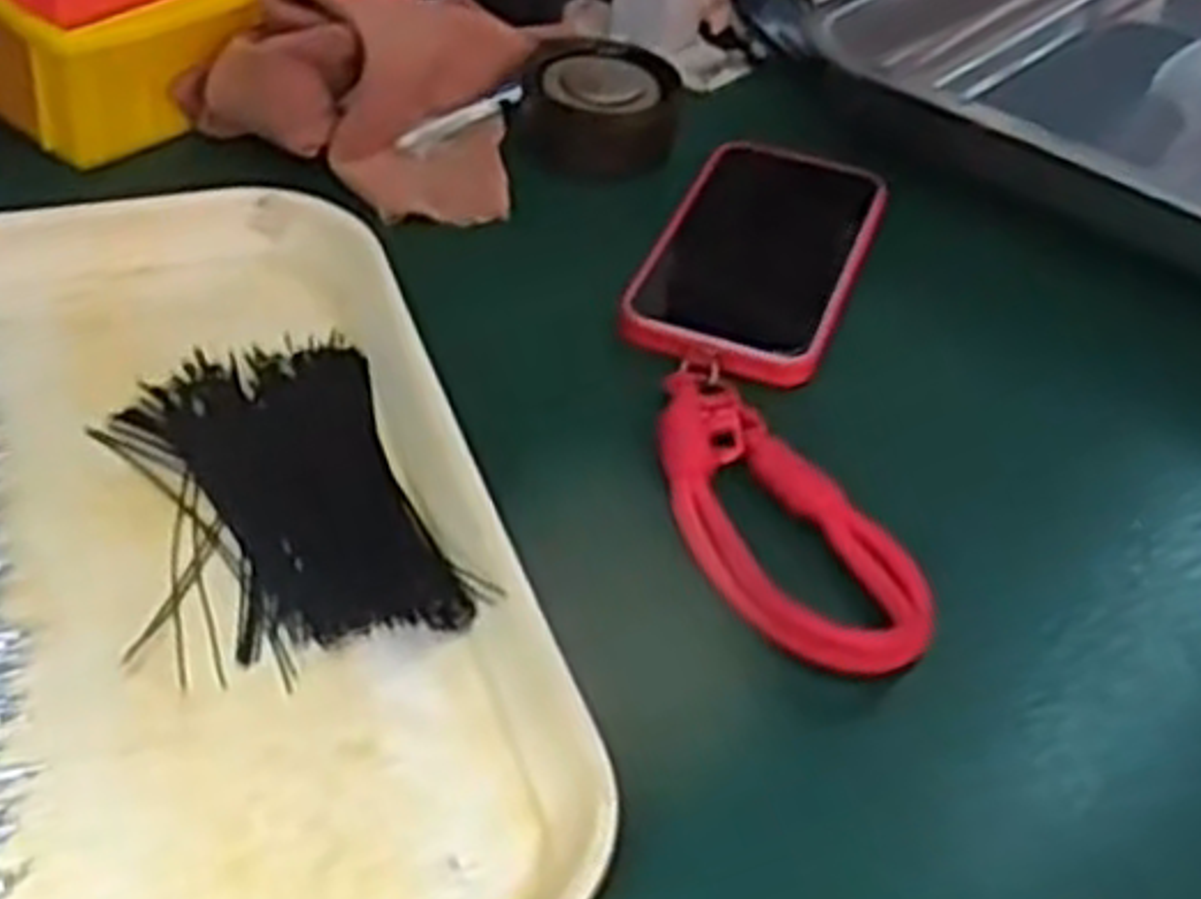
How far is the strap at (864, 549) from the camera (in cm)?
43.9
